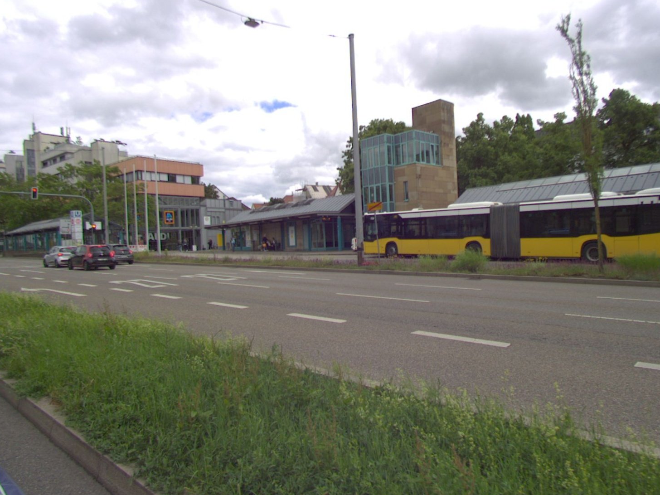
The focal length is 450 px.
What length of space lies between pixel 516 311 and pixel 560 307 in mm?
950

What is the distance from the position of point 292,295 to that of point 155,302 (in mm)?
3146

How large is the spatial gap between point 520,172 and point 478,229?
33.2m

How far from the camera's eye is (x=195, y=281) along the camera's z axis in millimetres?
15851

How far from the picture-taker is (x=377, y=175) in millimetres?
34931

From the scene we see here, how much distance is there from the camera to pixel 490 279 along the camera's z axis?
14411 millimetres

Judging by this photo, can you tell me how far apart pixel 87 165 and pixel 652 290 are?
8172 centimetres

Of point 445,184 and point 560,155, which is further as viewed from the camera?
point 560,155

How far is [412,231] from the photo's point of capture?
29.4 meters

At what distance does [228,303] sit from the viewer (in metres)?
10.1

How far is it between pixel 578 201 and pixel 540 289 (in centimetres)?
1055

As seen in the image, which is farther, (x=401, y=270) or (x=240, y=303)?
(x=401, y=270)

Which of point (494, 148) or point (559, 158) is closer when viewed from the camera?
point (559, 158)

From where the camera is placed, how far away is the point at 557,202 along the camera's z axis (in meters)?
20.5

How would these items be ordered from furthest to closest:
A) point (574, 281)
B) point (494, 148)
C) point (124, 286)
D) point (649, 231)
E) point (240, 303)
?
point (494, 148) > point (649, 231) > point (124, 286) > point (574, 281) > point (240, 303)

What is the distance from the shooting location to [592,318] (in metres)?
7.17

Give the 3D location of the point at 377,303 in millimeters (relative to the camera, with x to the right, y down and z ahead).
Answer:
(1002, 1139, 9408)

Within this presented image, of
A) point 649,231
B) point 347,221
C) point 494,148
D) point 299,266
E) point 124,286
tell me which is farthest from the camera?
point 494,148

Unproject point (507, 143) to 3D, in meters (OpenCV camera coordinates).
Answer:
(21.33, -12.15, 53.36)

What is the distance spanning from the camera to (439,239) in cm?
2548

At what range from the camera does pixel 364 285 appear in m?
13.3

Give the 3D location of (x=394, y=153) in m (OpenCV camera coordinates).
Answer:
(4.98, -7.10, 34.80)

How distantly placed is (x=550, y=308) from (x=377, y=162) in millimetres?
27474
